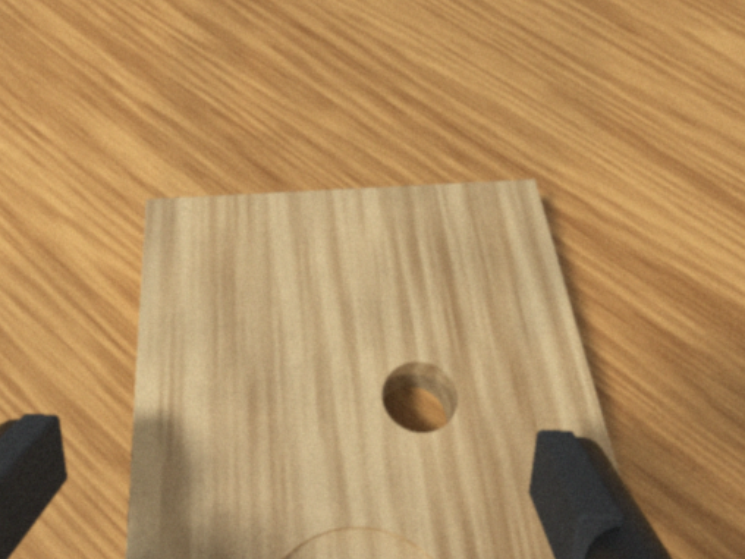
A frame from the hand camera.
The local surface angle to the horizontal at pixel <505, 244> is 0°.
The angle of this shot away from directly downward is 31°.
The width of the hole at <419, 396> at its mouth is 2 centimetres.
